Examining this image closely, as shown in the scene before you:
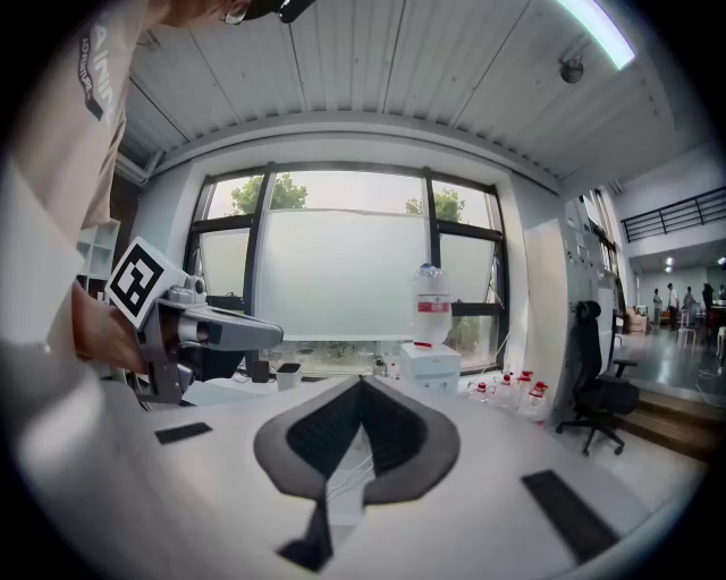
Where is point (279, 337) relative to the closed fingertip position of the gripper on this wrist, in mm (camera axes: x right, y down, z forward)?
(-90, -1, 72)

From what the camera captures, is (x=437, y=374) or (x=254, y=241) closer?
(x=437, y=374)

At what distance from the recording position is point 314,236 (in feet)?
4.963

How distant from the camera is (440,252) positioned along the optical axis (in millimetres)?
1567

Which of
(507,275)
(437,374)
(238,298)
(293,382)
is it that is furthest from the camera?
(507,275)

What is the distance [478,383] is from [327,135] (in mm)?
2558

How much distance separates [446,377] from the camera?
32.97 inches

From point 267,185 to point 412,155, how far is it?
1.473 meters

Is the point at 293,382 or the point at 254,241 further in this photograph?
the point at 254,241

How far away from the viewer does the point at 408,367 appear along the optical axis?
2.877ft

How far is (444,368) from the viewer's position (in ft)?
2.746

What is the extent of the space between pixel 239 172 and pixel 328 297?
1780 mm

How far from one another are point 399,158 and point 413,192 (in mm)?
377

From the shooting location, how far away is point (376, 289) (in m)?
1.526

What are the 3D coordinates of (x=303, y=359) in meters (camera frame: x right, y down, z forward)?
(-0.600, 0.668, 1.542)

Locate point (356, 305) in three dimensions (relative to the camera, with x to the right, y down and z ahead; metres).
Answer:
(-0.077, 0.129, 1.511)

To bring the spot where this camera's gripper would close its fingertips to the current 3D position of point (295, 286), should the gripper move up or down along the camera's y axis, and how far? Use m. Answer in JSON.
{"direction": "up", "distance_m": 0.097}

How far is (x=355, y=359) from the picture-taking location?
1.550 m

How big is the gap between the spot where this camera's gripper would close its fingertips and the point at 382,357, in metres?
1.575

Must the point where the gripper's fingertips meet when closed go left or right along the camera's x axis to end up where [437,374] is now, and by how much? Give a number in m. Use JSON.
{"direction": "right", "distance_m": 0.396}

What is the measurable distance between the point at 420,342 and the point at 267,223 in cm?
169.1

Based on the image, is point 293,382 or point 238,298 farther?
point 238,298

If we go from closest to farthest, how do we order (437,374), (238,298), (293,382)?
(437,374) < (293,382) < (238,298)

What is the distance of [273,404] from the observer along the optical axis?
65 millimetres

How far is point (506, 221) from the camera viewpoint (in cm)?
149.6

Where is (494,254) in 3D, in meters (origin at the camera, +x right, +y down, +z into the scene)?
(1.447, -0.413, 1.647)

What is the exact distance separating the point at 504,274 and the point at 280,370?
2329mm
